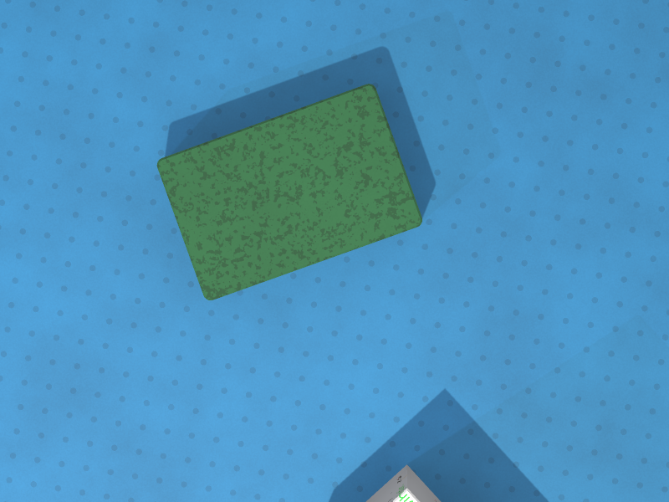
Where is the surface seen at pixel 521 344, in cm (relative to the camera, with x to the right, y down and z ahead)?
(9.2, 4.6, 98.0)

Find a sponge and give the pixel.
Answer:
(289, 192)

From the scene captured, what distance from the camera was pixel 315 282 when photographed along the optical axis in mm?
982

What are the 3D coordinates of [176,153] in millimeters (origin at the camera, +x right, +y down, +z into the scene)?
(-75, -47, 955)

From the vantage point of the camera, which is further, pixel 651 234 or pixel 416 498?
pixel 651 234

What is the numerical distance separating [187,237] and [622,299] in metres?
0.214

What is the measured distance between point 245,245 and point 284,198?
2.9 cm

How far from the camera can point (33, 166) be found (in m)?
0.985

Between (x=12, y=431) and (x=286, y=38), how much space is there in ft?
0.777

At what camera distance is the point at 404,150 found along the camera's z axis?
0.978m

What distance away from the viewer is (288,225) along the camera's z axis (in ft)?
3.129

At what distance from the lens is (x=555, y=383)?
0.981m

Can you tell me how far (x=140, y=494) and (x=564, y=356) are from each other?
220 mm

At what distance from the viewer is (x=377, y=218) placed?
3.124 ft

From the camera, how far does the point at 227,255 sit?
955 millimetres

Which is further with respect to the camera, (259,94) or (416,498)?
(259,94)

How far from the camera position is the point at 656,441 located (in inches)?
38.59
